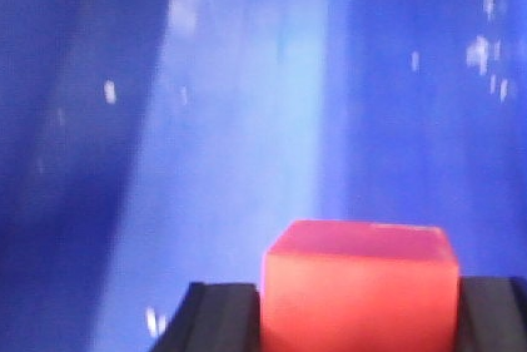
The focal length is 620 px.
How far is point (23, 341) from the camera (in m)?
0.335
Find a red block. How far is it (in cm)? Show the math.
Location: (359, 301)
Edges: (261, 329), (454, 341)
Span in the image = sqrt((454 - 261)**2 + (341 - 329)**2) = 193 px
Actual span ~ 3.2 cm
Depth = focal length * actual span / span in the image = 620 * 3.2 / 193 = 10.3 cm
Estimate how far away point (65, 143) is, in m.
0.405
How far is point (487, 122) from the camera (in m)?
0.404
